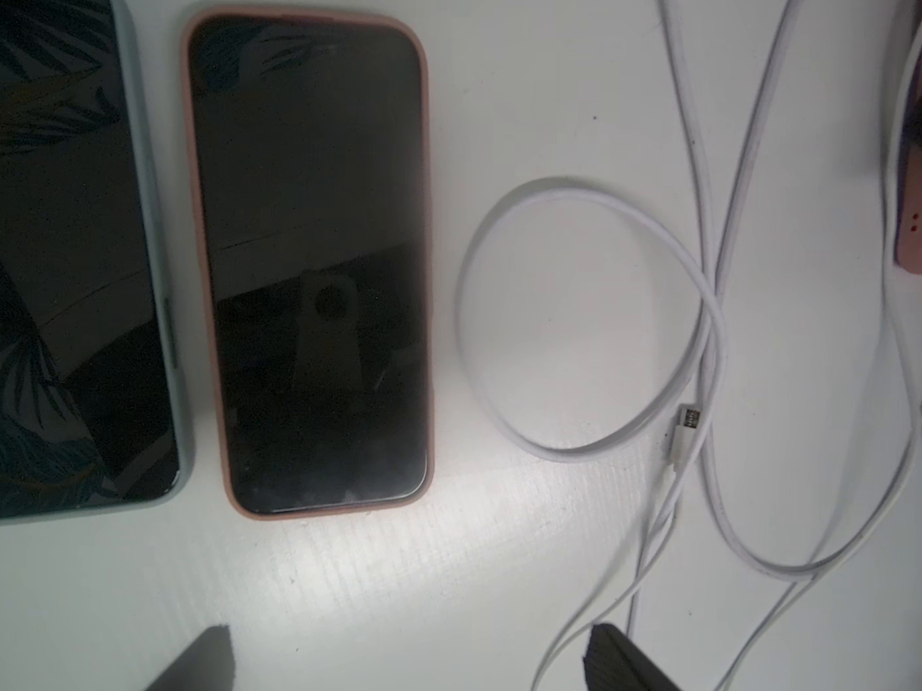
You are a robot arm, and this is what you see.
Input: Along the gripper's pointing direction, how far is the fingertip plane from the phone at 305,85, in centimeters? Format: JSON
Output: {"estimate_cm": 9.8}
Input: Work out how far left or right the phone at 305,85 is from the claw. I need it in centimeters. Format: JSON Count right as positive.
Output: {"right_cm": -3.1}
